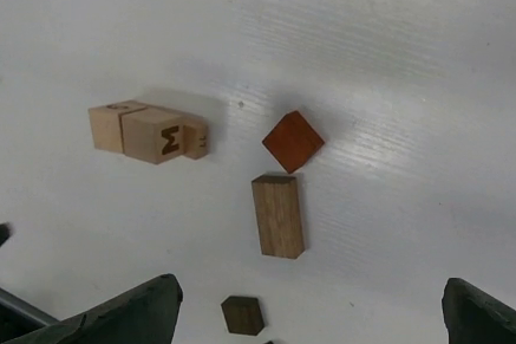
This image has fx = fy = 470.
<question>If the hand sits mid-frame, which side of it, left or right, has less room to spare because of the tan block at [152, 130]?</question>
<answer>Left.</answer>
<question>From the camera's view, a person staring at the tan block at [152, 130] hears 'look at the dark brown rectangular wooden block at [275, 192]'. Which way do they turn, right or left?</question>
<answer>Right.</answer>
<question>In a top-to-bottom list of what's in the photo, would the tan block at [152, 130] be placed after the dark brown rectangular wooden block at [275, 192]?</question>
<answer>No.</answer>
